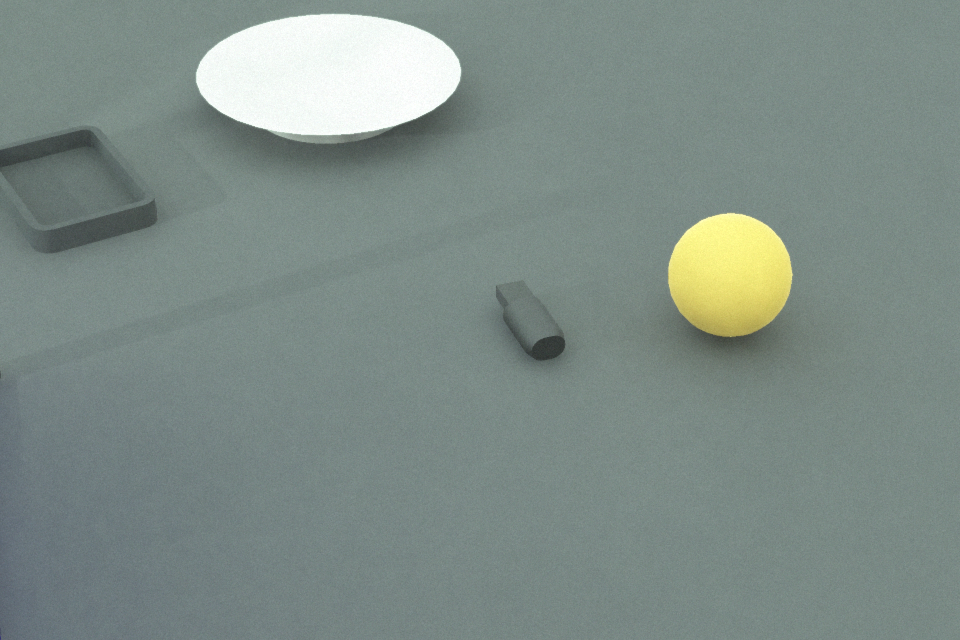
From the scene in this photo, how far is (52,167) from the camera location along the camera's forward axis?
37.21 inches

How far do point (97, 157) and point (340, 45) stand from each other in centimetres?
16.5

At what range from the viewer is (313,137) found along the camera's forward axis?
963 millimetres

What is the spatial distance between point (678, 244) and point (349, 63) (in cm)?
29.3

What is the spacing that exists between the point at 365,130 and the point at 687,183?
166mm

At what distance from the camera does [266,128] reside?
94.5cm

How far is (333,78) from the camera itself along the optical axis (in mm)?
1027

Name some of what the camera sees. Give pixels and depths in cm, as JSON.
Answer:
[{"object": "plug", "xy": [530, 321], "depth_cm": 81.6}, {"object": "tray", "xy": [72, 190], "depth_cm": 92.6}]

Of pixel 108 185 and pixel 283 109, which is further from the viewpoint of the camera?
pixel 283 109

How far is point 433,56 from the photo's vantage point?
1022 mm

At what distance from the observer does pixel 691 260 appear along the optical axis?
806 mm

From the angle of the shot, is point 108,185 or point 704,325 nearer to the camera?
point 704,325

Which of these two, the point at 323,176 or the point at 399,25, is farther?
the point at 399,25

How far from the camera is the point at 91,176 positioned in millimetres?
938

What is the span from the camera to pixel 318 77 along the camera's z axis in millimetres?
1028

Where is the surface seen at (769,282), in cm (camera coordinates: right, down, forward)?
(12.5, -1.6, 80.1)

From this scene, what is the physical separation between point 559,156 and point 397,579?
1.087ft

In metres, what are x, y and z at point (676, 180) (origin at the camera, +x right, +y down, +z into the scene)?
(0.100, -0.071, 0.947)
